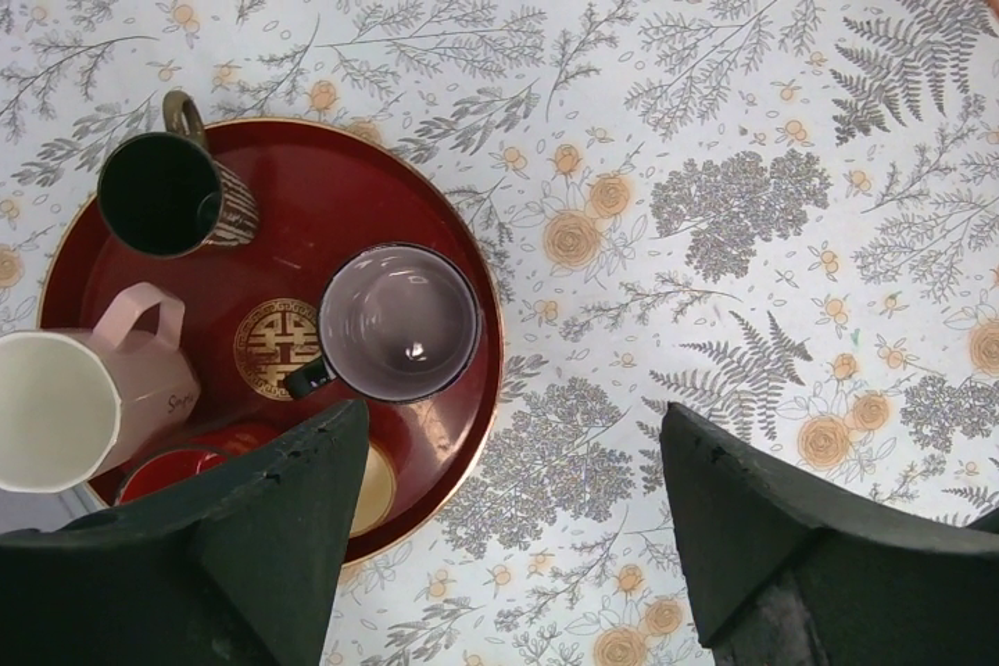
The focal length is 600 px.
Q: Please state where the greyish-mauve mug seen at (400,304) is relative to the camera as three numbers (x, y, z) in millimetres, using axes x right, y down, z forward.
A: (-80, -23, 402)
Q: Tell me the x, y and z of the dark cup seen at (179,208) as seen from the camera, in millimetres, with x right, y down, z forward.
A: (-212, -82, 370)
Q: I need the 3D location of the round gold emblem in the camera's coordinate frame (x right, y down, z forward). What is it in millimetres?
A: (-167, 1, 411)
